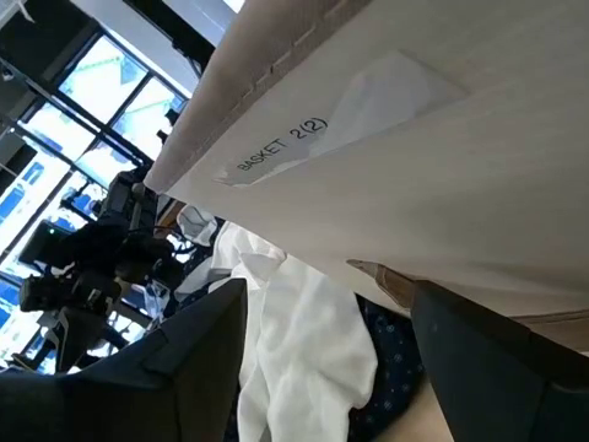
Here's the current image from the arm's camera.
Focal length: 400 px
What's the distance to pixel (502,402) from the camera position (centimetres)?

6.6 cm

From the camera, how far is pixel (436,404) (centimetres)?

19.6 cm

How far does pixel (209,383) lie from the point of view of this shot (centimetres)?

7.1 cm

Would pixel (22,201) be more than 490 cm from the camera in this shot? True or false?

false

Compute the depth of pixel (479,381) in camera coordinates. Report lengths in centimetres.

7.2 cm

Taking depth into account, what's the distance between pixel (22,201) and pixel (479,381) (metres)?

3.816 m

